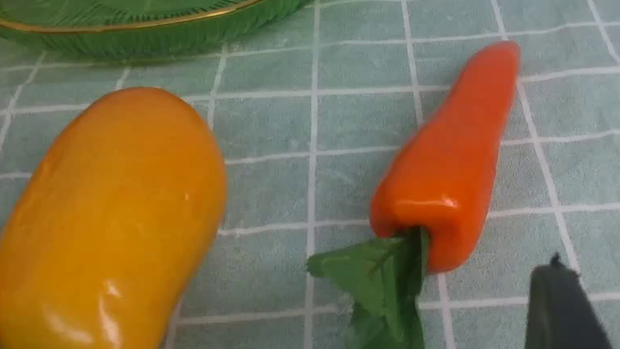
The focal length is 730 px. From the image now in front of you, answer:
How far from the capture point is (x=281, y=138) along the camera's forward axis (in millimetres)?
329

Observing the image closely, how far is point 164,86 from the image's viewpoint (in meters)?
0.364

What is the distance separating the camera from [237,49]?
0.378 metres

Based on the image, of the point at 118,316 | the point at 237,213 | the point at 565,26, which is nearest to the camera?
the point at 118,316

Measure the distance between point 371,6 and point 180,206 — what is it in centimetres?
19.8

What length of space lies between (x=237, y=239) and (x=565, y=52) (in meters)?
0.185

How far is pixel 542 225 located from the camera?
279mm

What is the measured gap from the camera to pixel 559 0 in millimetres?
380

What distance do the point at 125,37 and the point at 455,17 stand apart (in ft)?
0.552

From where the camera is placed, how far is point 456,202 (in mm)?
241

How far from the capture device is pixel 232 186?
1.023 feet

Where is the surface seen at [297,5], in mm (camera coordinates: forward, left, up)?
(376, 6, 88)

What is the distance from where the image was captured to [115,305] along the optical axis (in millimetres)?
215

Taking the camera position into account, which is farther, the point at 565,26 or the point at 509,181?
the point at 565,26

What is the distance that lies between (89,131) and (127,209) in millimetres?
43

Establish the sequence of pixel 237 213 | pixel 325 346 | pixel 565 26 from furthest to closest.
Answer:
pixel 565 26
pixel 237 213
pixel 325 346

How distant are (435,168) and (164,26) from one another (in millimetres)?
155

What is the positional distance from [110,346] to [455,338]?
0.113 metres

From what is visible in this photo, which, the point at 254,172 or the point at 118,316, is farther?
the point at 254,172

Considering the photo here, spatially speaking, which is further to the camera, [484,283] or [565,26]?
[565,26]

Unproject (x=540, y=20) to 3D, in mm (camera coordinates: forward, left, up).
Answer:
(370, -120, 80)

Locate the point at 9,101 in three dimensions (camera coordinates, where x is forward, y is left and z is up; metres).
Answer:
(0.369, 0.148, 0.036)

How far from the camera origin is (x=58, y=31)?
0.343 m
